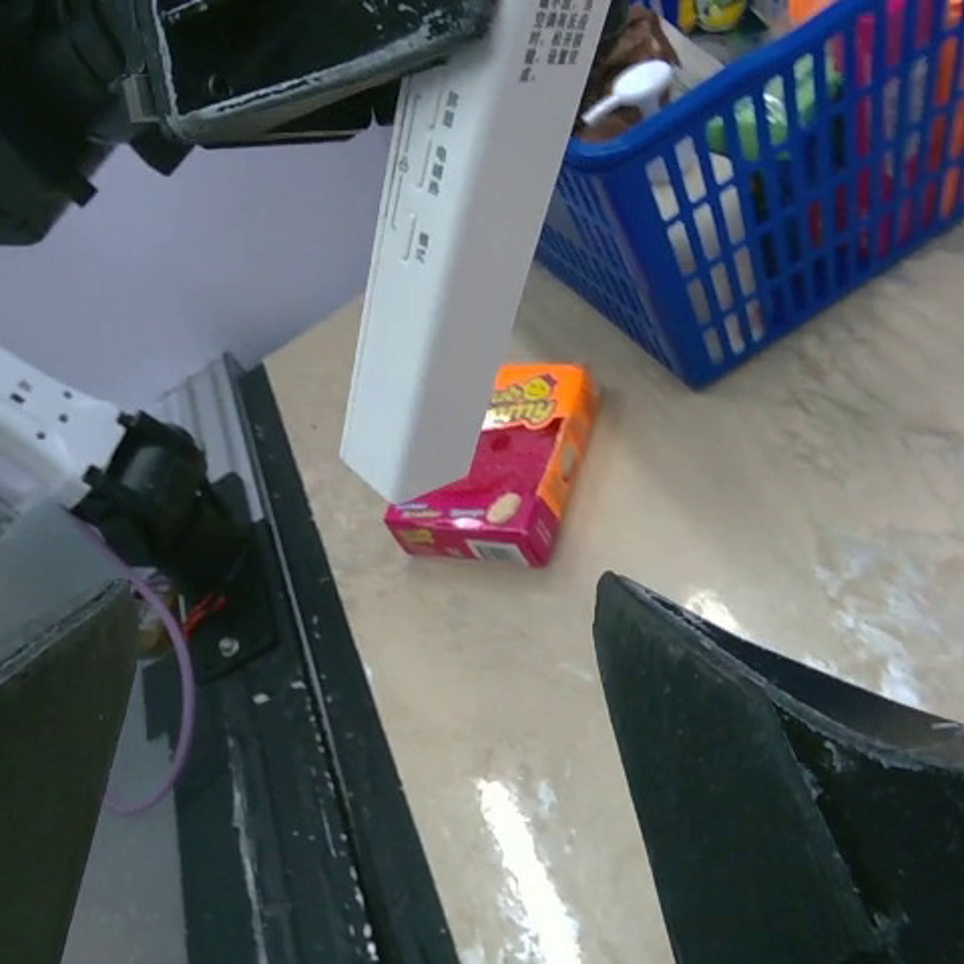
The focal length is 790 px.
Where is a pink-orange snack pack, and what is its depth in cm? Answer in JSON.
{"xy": [501, 513], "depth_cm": 47.8}
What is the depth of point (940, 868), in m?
0.059
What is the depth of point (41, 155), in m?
0.286
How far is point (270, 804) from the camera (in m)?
0.478
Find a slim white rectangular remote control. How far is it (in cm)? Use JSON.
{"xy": [487, 119], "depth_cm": 14.3}
